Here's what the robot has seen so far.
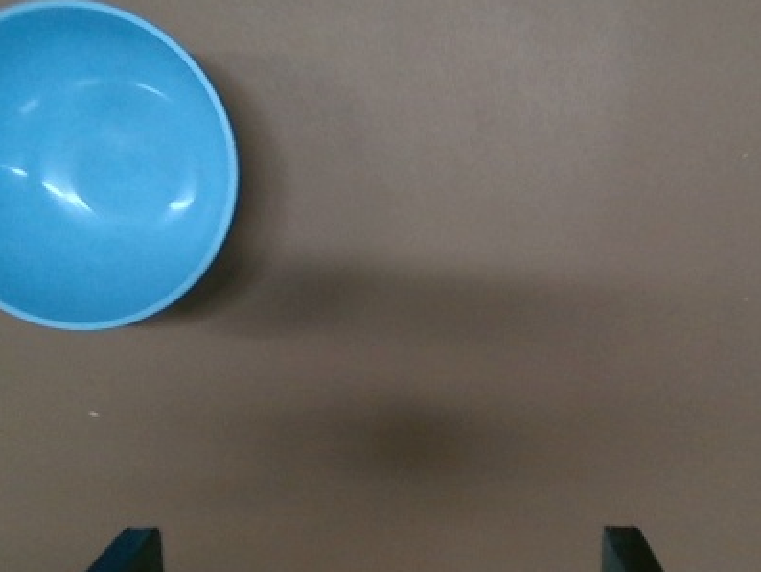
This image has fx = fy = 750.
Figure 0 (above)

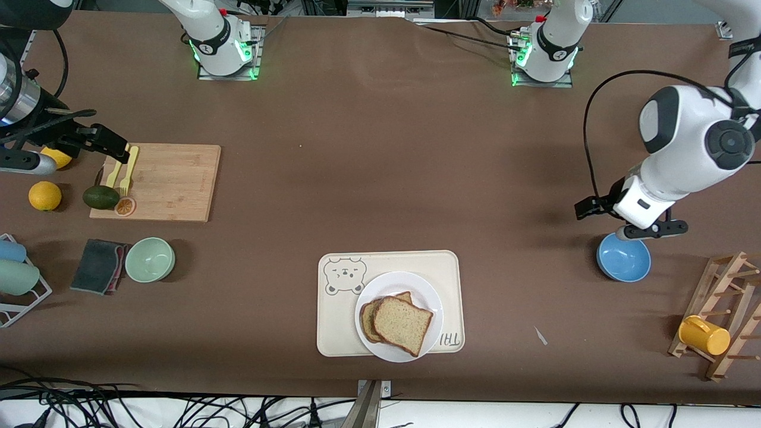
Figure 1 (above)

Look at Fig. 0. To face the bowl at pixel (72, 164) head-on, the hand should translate 155 mm to the left and 91 mm up.
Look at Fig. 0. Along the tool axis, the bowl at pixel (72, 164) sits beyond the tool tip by 184 mm.
